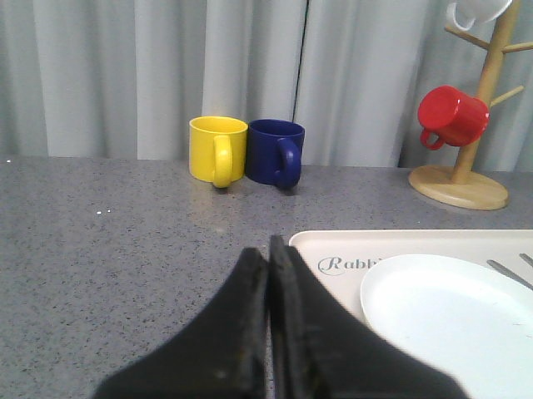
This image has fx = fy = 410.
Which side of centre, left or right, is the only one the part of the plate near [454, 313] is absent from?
left
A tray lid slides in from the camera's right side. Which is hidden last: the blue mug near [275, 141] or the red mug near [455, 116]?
the blue mug
